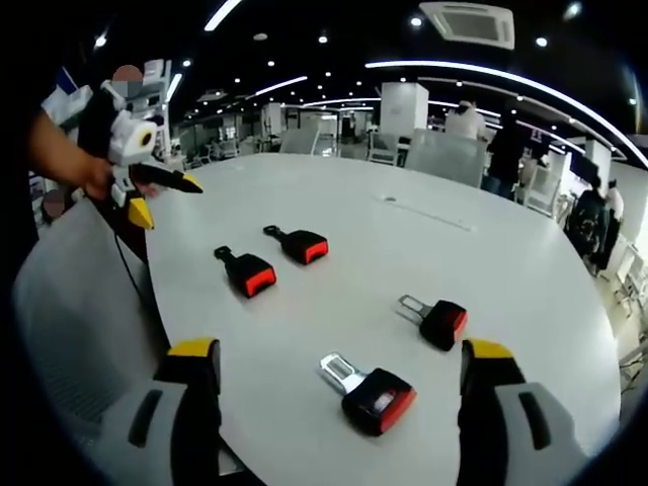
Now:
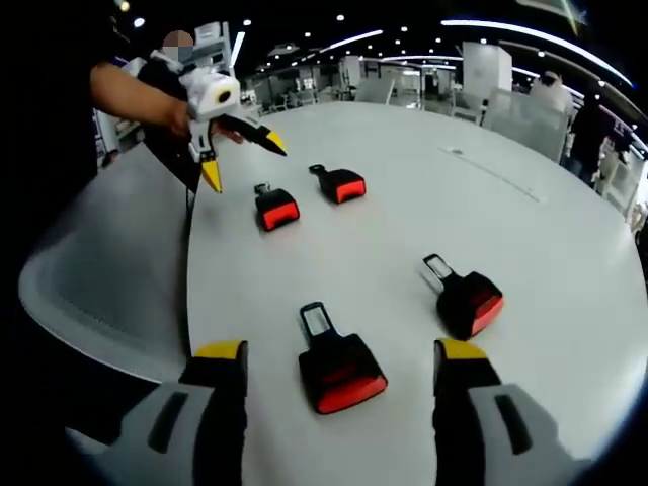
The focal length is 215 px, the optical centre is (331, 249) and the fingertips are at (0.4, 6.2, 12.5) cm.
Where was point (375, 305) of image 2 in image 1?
[375, 344]
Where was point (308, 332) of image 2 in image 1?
[335, 379]
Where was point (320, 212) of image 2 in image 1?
[291, 273]
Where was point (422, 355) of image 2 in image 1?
[426, 371]
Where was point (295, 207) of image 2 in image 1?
[272, 272]
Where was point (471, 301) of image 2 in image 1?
[444, 322]
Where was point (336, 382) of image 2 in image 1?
[385, 405]
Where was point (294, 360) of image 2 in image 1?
[337, 407]
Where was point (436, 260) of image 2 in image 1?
[408, 299]
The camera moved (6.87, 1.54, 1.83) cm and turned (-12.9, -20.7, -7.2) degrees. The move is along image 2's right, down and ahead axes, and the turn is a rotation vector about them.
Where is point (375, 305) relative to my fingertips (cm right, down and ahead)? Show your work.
In image 1: (375, 344)
Lens distortion: small
Without the rotation = (375, 344) rotated by (12.9, 20.7, 7.2) degrees = (448, 309)
Shift in x = 448 - 375 = 73 px
Pixels from centre = 448 - 331 = 117 px
Depth = (focal length × move right - pixels from centre × move ahead) / shift = (215 × 6.87 - 117 × 1.83) / 73 = (1477.05 - 214.11) / 73 = 1262.94 / 73 = 17.3 cm
Right of the camera ≈ 3.7 cm
Down from the camera ≈ 4.7 cm
From the fingertips = (right, down, depth) - fingertips = (3.7, 4.7, 17.3) - (0.4, 6.2, 12.5) = (3.3, -1.5, 4.8) cm
Between the fingers? no
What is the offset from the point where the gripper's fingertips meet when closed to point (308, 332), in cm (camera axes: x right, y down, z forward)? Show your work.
In image 1: (335, 379)
Lens distortion: large, but it mostly cancels out here
Without the rotation = (335, 379) rotated by (12.9, 20.7, 7.2) degrees = (399, 329)
Shift in x = 399 - 308 = 91 px
Pixels from centre = 399 - 331 = 68 px
Depth = (focal length × move right - pixels from centre × move ahead) / shift = (215 × 6.87 - 68 × 1.83) / 91 = (1477.05 - 124.44) / 91 = 1352.61 / 91 = 14.9 cm
Right of the camera ≈ -1.7 cm
Down from the camera ≈ 6.1 cm
From the fingertips = (right, down, depth) - fingertips = (-1.7, 6.1, 14.9) - (0.4, 6.2, 12.5) = (-2.1, -0.1, 2.4) cm
Between the fingers? no
